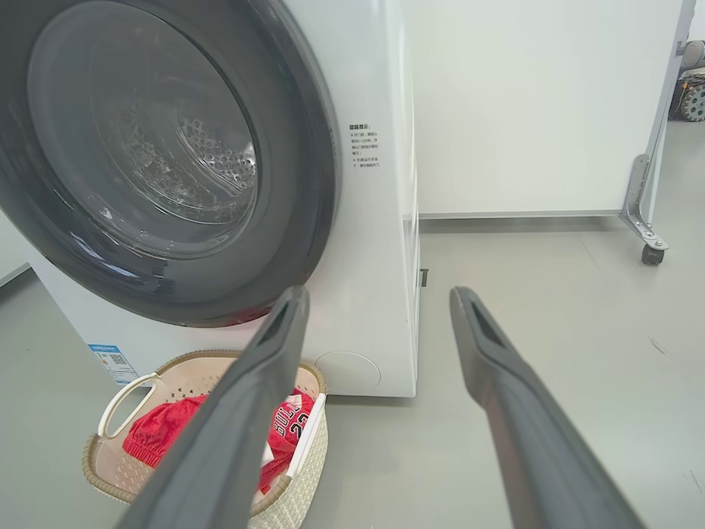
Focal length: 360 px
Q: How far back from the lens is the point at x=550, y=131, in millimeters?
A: 904 mm
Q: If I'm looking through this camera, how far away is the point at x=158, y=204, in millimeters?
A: 516 mm
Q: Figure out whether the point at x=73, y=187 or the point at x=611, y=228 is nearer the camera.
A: the point at x=73, y=187
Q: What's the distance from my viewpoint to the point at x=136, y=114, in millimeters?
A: 460 mm
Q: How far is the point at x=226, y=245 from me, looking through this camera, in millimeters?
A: 468 mm
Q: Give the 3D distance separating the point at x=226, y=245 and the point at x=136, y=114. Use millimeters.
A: 193 mm
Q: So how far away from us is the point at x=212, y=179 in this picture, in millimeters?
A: 480 mm
